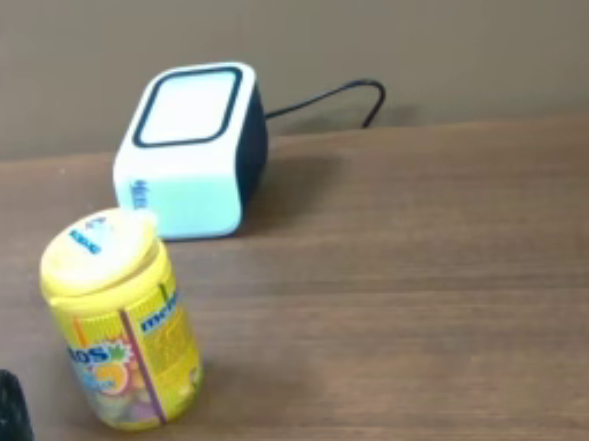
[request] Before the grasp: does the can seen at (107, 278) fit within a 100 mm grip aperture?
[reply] Yes
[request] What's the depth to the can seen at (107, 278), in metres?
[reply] I'd estimate 0.326 m.
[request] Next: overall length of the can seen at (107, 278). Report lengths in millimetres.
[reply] 103 mm end to end.
